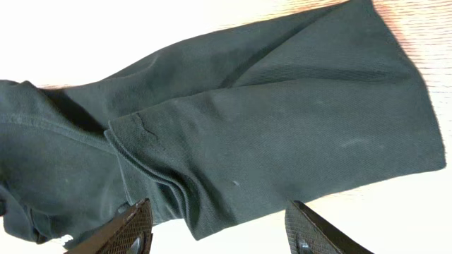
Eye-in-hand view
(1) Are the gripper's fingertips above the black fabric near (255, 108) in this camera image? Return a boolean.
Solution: False
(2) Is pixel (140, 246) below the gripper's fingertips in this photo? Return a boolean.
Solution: True
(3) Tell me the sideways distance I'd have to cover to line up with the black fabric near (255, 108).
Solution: Right 0.9 in
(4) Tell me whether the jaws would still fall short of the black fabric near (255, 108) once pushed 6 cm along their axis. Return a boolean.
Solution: True
